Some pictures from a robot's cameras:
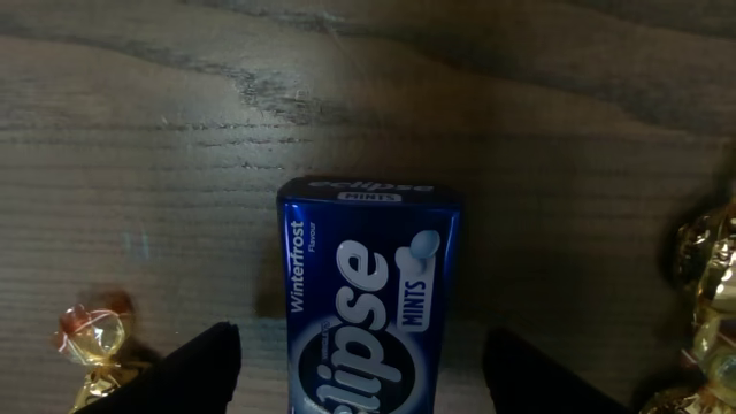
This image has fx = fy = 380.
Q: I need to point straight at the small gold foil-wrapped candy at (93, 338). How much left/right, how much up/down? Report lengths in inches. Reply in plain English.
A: 3.0 inches left and 0.2 inches down, roughly.
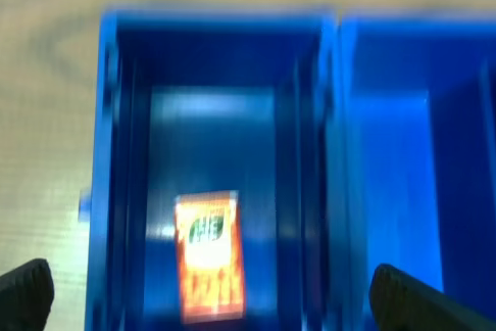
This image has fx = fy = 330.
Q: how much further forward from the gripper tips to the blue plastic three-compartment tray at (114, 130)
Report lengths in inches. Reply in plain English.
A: Approximately 2.1 inches.
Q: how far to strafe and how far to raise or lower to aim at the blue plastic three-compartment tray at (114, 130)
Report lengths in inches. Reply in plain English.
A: Shift it 1.6 inches left and 1.0 inches up.
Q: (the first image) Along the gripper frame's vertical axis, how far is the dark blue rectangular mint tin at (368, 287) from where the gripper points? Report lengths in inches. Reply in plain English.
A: A correction of 1.0 inches up.
